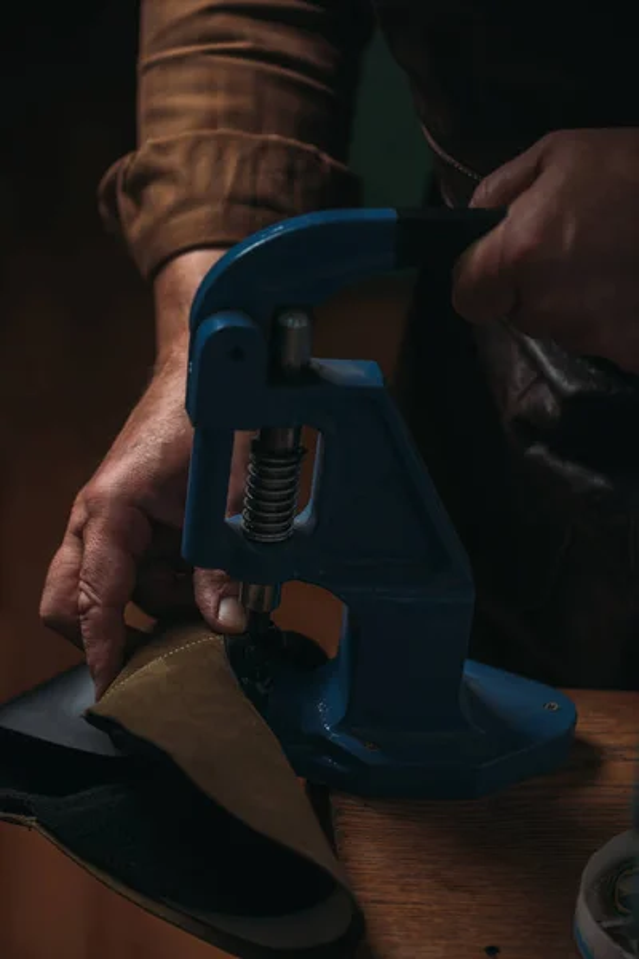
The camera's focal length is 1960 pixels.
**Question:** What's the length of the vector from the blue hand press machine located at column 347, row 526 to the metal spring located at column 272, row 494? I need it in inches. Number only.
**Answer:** 1.6

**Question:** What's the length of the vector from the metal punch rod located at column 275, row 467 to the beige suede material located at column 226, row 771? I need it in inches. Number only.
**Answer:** 4.9

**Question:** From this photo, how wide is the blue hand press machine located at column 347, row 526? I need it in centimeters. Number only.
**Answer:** 10.8

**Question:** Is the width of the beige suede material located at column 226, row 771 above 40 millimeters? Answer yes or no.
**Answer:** yes

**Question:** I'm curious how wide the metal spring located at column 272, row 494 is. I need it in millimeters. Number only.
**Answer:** 21

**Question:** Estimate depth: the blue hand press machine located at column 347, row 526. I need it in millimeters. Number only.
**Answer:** 839

